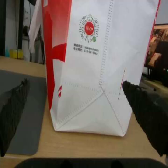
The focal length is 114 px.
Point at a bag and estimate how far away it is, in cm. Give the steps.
Location: (100, 69)
Opposite edges: (46, 68), (142, 68)
Span in the image = 142 - 46 = 96 px
Actual span: about 23.4 cm
Distance from the camera = focal length * actual span / span in the image = 114 * 23.4 / 96 = 27.8 cm
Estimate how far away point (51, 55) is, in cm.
27.3
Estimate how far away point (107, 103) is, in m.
0.268
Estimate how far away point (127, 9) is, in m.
0.237
